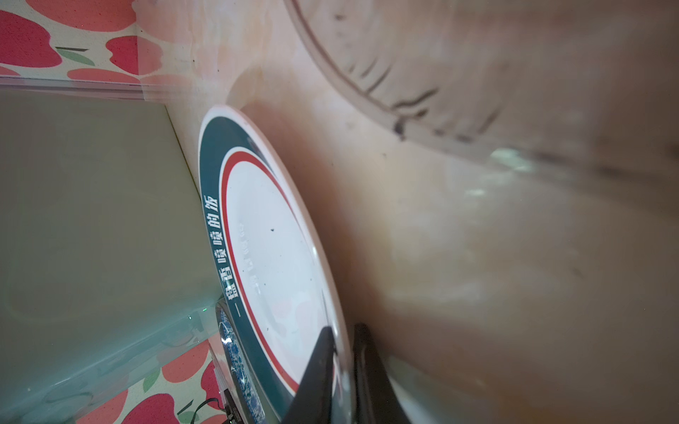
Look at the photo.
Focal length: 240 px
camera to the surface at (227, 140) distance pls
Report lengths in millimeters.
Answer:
128
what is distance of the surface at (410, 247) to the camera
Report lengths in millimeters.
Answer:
69
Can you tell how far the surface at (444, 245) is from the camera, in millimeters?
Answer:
61
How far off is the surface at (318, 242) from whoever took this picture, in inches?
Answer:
2.9
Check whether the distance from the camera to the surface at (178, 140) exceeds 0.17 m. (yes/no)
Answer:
yes
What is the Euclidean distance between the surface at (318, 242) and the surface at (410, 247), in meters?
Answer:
0.028
